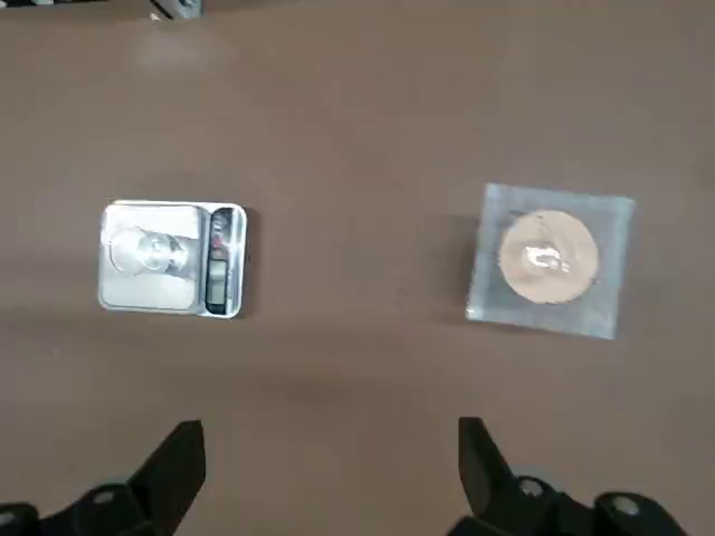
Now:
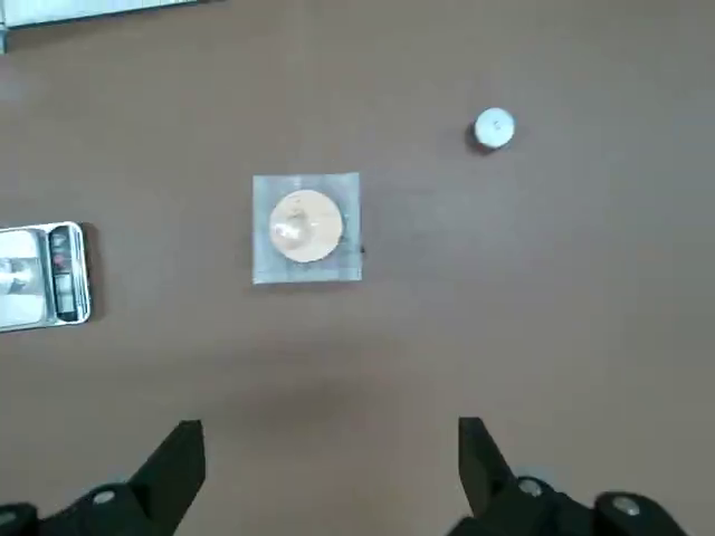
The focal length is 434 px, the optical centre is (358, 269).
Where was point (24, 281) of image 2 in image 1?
[178, 263]
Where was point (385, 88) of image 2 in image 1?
[635, 94]
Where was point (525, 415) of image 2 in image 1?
out of view
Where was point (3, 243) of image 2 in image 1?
[166, 218]
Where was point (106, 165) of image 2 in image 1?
[281, 147]
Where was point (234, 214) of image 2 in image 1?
[418, 223]
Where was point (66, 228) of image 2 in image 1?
[230, 211]
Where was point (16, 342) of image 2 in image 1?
[157, 325]
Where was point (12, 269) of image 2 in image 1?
[171, 248]
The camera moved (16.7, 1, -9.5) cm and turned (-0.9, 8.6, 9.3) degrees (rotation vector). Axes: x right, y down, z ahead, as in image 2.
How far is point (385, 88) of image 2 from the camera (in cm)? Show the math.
In image 1: (635, 94)
Lens distortion: small
Without the rotation = (635, 94) rotated by (0.9, -8.6, -9.3) degrees = (523, 65)
Disparity in x = 523 − 385 = 138 px
Pixels from centre = 523 − 358 = 165 px
Depth = (focal length × move right − pixels from centre × move ahead) / disparity = (434 × 16.7 − 165 × (-9.5)) / 138 = (7247.8 − (-1567.5)) / 138 = 8815.3 / 138 = 63.9 cm
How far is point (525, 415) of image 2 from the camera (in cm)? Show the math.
In image 1: out of view, so can't triangulate
Depth ≈ 62.1 cm
